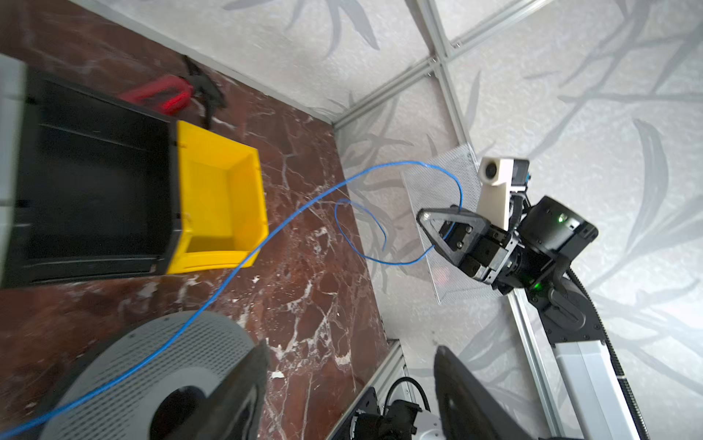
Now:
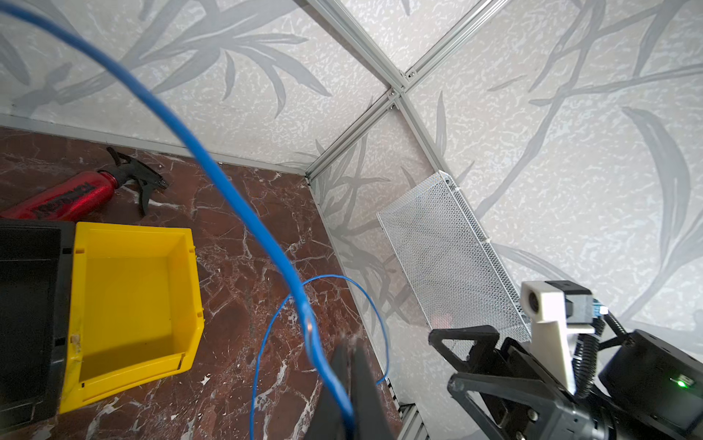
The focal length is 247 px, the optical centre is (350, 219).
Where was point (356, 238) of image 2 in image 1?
[370, 193]
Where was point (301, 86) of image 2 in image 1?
[356, 33]
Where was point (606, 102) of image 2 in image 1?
[622, 111]
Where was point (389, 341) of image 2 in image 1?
[385, 287]
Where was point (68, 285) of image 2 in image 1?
[179, 173]
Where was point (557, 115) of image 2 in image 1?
[578, 114]
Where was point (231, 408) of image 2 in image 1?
[273, 305]
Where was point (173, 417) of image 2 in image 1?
[234, 300]
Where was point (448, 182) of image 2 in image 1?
[470, 156]
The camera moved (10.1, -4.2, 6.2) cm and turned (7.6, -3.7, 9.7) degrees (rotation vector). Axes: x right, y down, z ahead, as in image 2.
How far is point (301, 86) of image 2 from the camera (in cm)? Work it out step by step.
Match in image 1: (356, 33)
Lens distortion: small, but non-square pixels can throw off triangulation
Estimated depth ~ 55.1 cm
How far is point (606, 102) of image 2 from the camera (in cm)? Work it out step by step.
Match in image 1: (622, 111)
Lens distortion: small, but non-square pixels can throw off triangulation
Estimated depth ~ 46.5 cm
